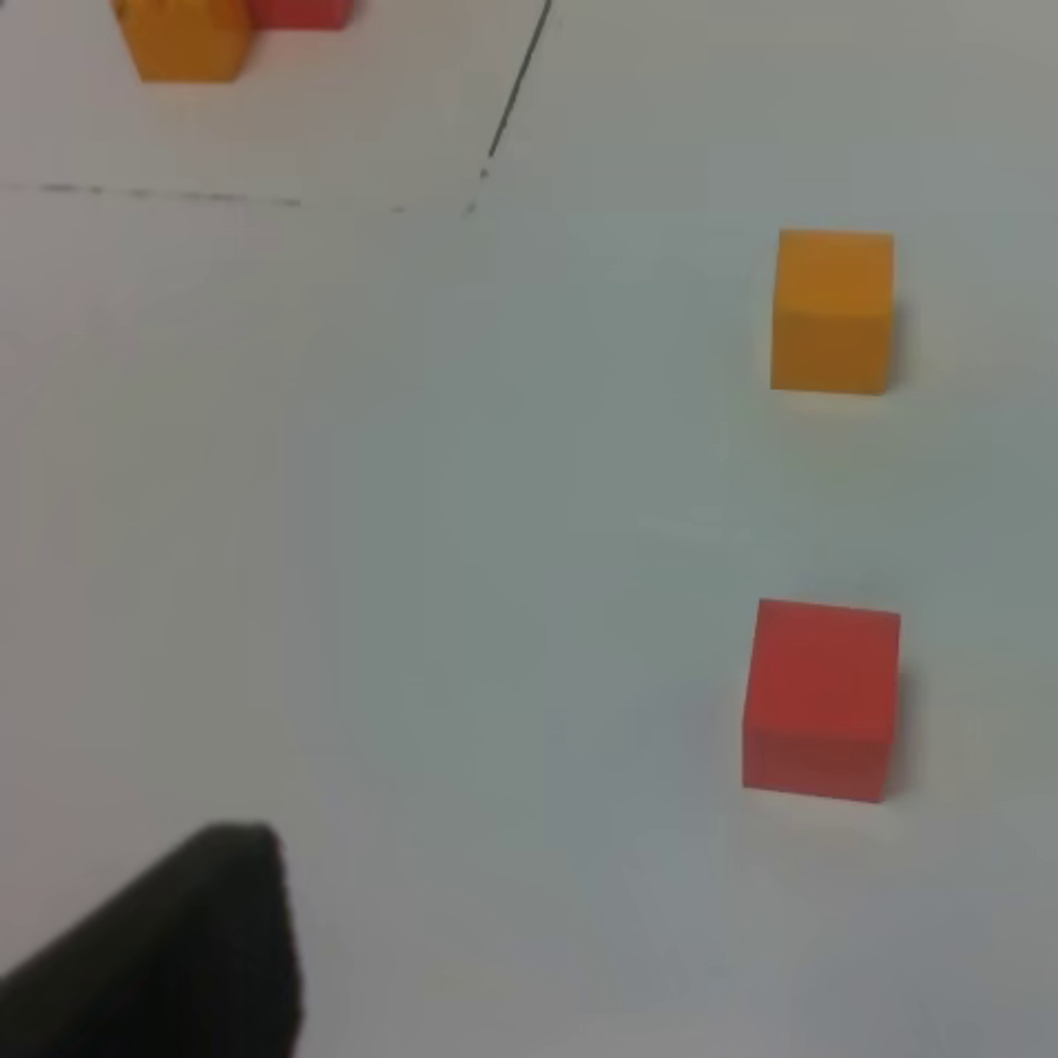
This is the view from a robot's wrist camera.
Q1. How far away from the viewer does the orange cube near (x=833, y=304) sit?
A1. 0.410 metres.

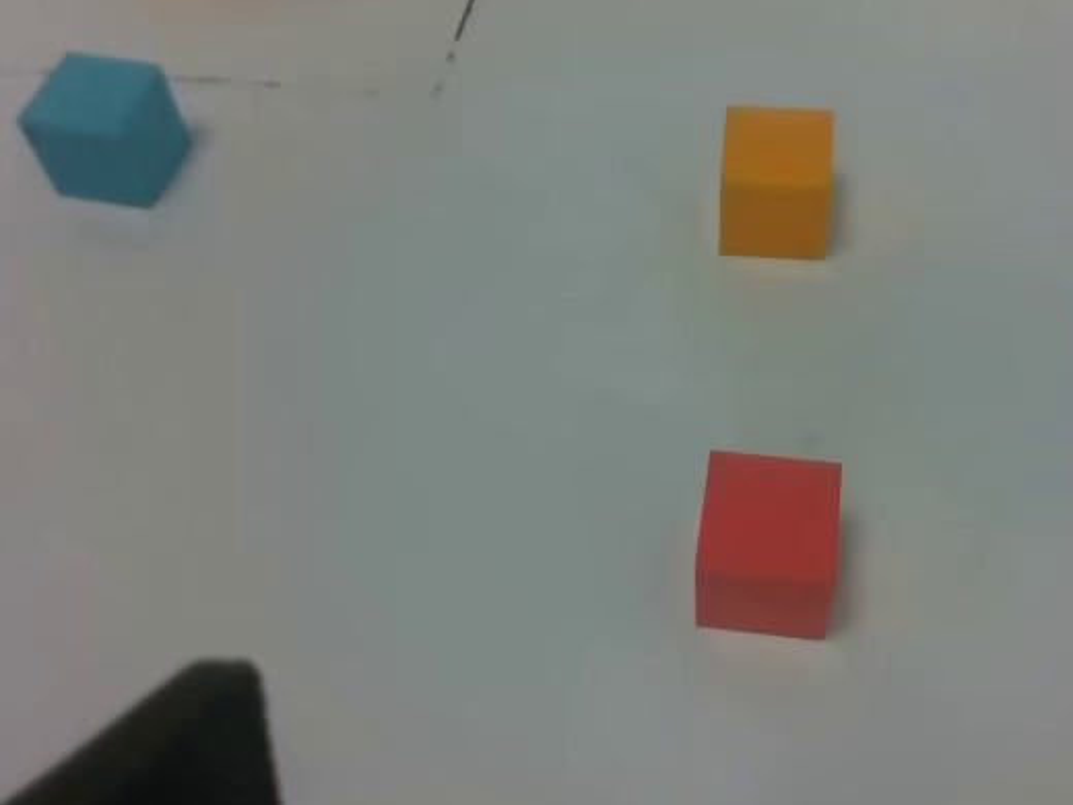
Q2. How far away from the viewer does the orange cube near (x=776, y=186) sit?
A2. 0.410 metres.

